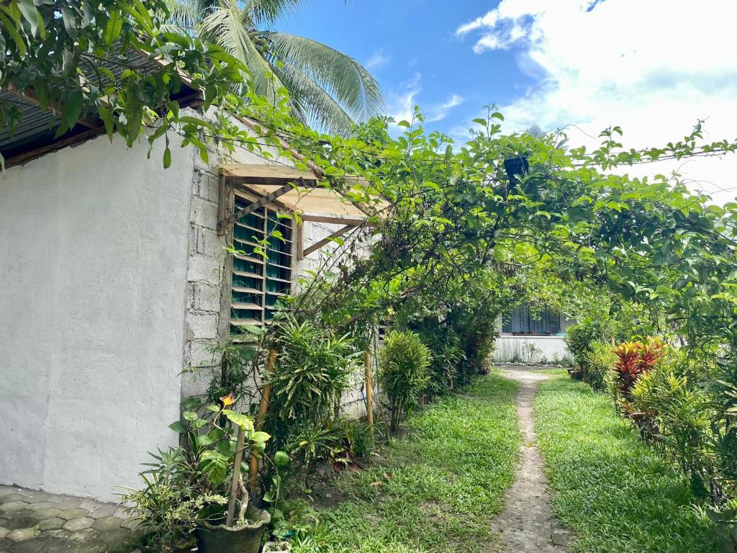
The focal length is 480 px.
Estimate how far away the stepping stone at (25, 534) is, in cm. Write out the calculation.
Edges: (5, 536), (40, 532)
Real span ≈ 25.4 cm
Span in the image = √((40 − 5)² + (536 − 532)²) = 35 px
Depth = focal length × real span ÷ span in the image = 480 × 25.4 ÷ 35 = 348.3 cm
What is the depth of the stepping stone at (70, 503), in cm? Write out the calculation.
Edges: (57, 500), (83, 501)
Real span ≈ 21.6 cm
Span in the image = √((83 − 57)² + (501 − 500)²) = 26 px
Depth = focal length × real span ÷ span in the image = 480 × 21.6 ÷ 26 = 398.8 cm
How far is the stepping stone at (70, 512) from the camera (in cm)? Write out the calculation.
Edges: (57, 516), (87, 510)
Real span ≈ 23.9 cm
Span in the image = √((87 − 57)² + (516 − 510)²) = 31 px
Depth = focal length × real span ÷ span in the image = 480 × 23.9 ÷ 31 = 370.1 cm
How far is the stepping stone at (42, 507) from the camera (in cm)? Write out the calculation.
Edges: (28, 508), (53, 506)
Real span ≈ 20.1 cm
Span in the image = √((53 − 28)² + (508 − 506)²) = 25 px
Depth = focal length × real span ÷ span in the image = 480 × 20.1 ÷ 25 = 385.9 cm
